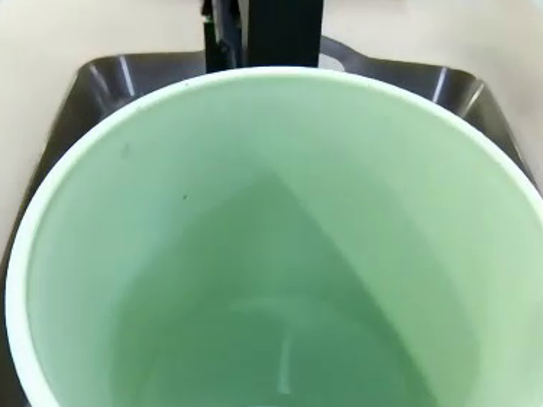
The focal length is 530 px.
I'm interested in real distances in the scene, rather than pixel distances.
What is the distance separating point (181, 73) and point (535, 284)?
0.311 metres

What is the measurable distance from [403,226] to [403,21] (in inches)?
15.97

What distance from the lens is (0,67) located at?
39.2 centimetres

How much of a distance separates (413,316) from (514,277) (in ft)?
0.134

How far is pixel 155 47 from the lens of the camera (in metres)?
0.410

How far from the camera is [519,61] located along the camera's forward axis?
17.38 inches

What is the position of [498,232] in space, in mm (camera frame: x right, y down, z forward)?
(43, 5, 93)

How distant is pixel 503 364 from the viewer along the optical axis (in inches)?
3.60

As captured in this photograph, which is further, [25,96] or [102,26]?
[102,26]

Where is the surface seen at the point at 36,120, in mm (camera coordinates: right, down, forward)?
(-164, -61, 345)

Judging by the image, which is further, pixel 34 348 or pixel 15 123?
pixel 15 123

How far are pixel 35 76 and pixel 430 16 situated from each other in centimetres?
36.3

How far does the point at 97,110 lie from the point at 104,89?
0.059 ft

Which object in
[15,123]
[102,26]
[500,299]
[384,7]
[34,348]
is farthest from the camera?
[384,7]

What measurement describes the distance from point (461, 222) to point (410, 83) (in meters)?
0.281

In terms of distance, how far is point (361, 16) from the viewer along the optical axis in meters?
0.466

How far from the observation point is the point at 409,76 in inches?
14.25

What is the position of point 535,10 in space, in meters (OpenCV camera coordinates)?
(0.302, -0.228, 0.530)

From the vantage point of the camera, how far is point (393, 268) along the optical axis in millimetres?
125

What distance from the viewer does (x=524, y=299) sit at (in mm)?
86

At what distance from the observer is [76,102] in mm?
324

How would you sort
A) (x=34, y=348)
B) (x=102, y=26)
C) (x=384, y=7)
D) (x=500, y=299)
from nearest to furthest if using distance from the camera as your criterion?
(x=34, y=348), (x=500, y=299), (x=102, y=26), (x=384, y=7)

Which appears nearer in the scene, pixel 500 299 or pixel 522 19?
pixel 500 299
